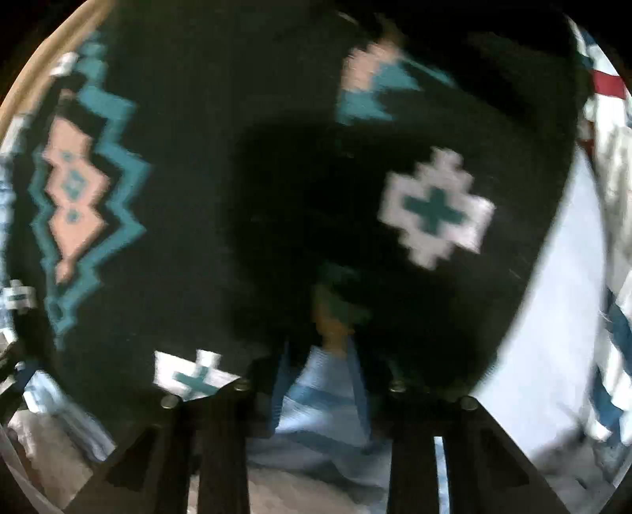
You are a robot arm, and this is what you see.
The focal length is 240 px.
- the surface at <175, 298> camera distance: 6.7 in.
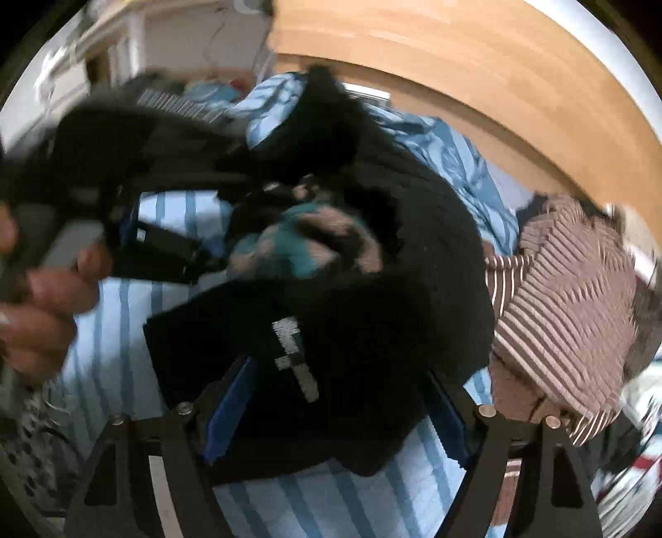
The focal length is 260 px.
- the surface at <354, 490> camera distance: 6.5 in.
